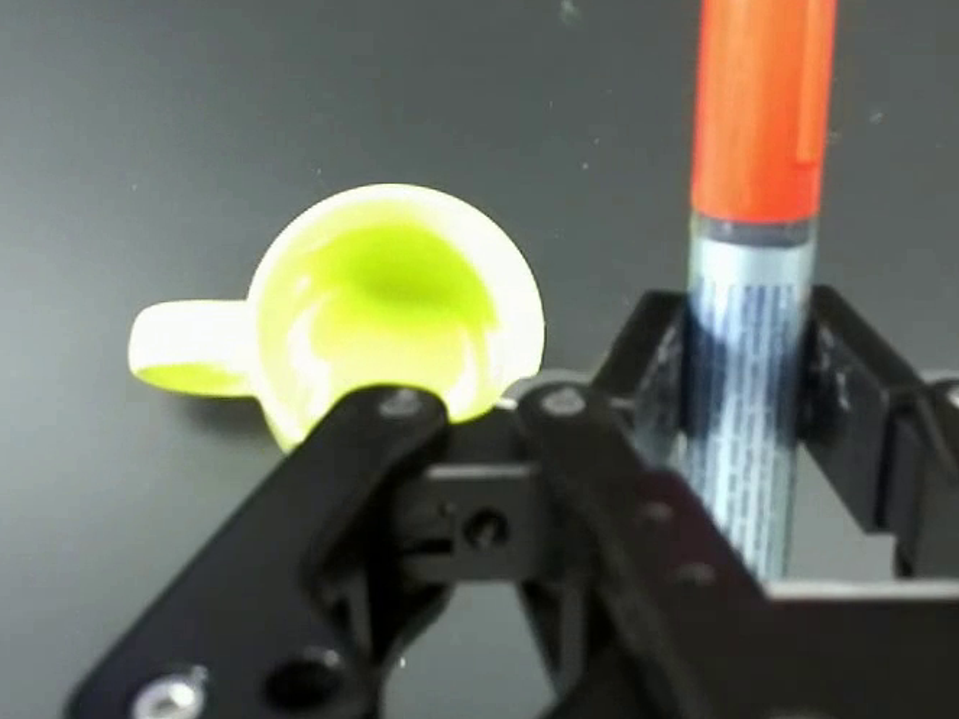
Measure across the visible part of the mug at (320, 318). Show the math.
True span ≈ 12.2 cm
Endpoints: (128, 350), (535, 283)
Span in the image = √((535 - 128)² + (350 - 283)²) = 412 px
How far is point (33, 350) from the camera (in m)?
0.372
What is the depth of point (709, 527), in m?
0.096
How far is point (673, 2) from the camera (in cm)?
47.4
